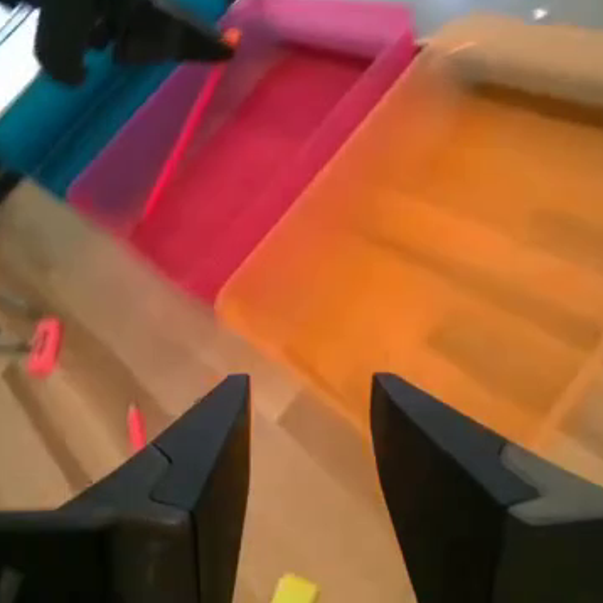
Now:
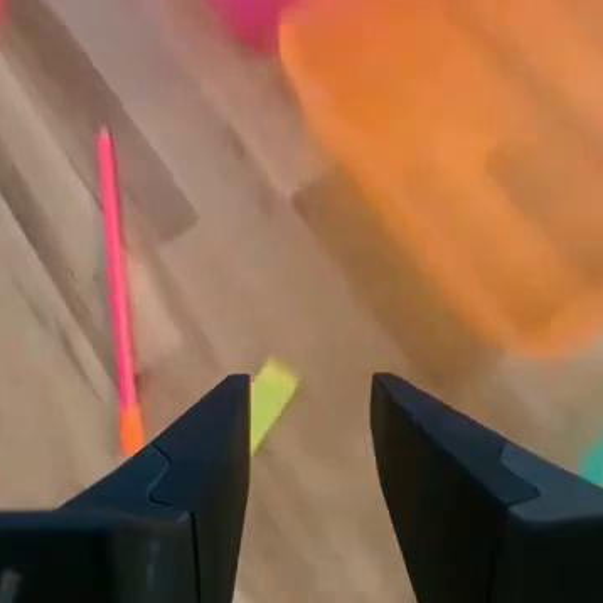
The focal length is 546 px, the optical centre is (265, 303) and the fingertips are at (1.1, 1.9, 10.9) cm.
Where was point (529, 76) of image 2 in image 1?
[440, 262]
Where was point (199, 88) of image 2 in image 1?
[199, 358]
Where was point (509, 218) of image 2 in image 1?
[458, 379]
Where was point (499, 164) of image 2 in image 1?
[437, 336]
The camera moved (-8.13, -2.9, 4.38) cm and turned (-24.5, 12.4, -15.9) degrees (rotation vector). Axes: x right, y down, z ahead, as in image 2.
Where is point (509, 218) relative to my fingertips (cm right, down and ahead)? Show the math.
Match in image 1: (458, 379)
Lens distortion: small
With the camera's turn undone = (458, 379) rotated by (24.5, -12.4, 15.9) degrees = (340, 178)
Parallax in x = 340 - 509 = -169 px
Pixels from centre = 340 - 265 = 75 px
Depth = (focal length * move right - pixels from centre * move ahead) / parallax = (546 * (-8.13) - 75 * 4.38) / (-169) = (-4438.98 - 328.5) / (-169) = -4767.48 / (-169) = 28.2 cm
Right of the camera = (x - centre x) * depth / focal length = (509 - 265) * 28.2 / 546 = 12.6 cm
Down from the camera = (y - centre y) * depth / focal length = (218 - 303) * 28.2 / 546 = -4.4 cm
From the fingertips = (right, down, depth) - fingertips = (12.6, -4.4, 28.2) - (1.1, 1.9, 10.9) = (11.5, -6.3, 17.3) cm
Between the fingers? no
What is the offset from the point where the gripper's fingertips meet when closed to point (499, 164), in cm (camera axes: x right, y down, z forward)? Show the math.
Match in image 1: (437, 336)
Lens distortion: small
With the camera's turn undone = (437, 336) rotated by (24.5, -12.4, 15.9) degrees = (336, 131)
Parallax in x = 336 - 499 = -163 px
Pixels from centre = 336 - 265 = 71 px
Depth = (focal length * move right - pixels from centre * move ahead) / parallax = (546 * (-8.13) - 71 * 4.38) / (-163) = (-4438.98 - 310.98) / (-163) = -4749.96 / (-163) = 29.1 cm
Right of the camera = (x - centre x) * depth / focal length = (499 - 265) * 29.1 / 546 = 12.5 cm
Down from the camera = (y - centre y) * depth / focal length = (164 - 303) * 29.1 / 546 = -7.4 cm
From the fingertips = (right, down, depth) - fingertips = (12.5, -7.4, 29.1) - (1.1, 1.9, 10.9) = (11.4, -9.3, 18.2) cm
Between the fingers? no
